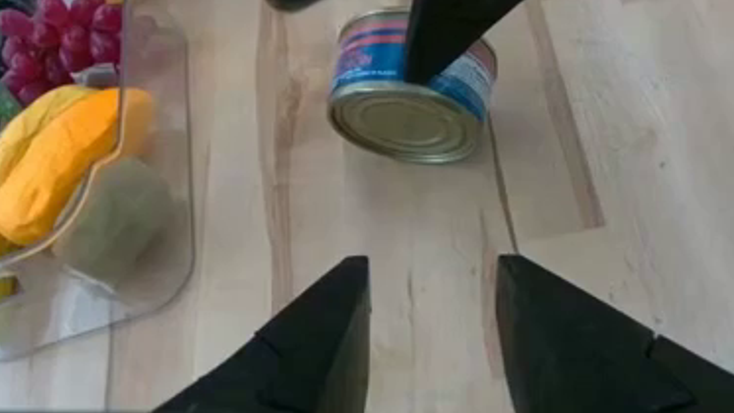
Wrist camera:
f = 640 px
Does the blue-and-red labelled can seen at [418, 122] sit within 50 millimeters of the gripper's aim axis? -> yes
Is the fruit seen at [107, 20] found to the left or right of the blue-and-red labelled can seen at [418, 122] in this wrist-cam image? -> left
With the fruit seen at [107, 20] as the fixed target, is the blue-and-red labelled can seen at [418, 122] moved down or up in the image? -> up
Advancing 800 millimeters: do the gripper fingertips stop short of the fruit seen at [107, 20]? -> no
